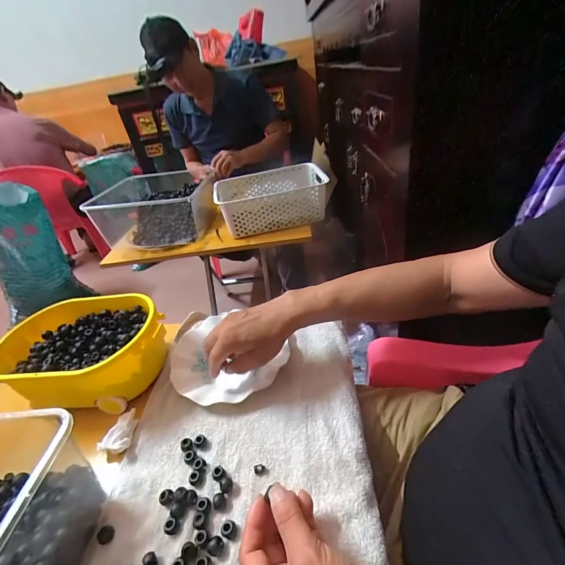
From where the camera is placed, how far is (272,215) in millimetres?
854

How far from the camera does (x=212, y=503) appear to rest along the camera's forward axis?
33.8 cm

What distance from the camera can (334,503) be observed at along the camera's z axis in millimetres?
324

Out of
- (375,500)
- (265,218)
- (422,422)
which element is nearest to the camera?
(375,500)

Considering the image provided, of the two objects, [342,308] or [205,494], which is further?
[342,308]

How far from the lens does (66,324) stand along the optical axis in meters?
0.536

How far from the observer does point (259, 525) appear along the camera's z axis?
0.908ft

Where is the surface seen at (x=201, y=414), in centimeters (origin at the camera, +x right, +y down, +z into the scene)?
(-11.2, 18.3, 43.4)

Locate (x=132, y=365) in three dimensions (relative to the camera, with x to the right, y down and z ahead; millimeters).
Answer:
(-209, 116, 437)

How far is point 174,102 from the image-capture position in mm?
1310

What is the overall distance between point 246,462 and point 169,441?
11.3 centimetres

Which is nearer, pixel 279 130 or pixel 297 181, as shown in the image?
pixel 297 181

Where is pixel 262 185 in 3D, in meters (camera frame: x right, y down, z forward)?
(-0.064, -0.309, 0.994)

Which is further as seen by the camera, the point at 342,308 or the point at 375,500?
the point at 342,308

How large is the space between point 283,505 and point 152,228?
2.835 feet

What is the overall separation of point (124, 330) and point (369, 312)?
0.384 metres

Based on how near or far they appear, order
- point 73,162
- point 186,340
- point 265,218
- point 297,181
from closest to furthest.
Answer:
point 186,340, point 265,218, point 297,181, point 73,162

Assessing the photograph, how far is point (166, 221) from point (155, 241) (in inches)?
3.66

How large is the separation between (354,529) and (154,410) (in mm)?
296

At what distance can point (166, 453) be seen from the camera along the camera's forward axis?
1.301 ft

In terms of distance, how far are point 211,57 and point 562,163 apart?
68.97 inches

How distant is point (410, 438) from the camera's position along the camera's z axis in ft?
1.367

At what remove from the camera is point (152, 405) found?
45.6cm
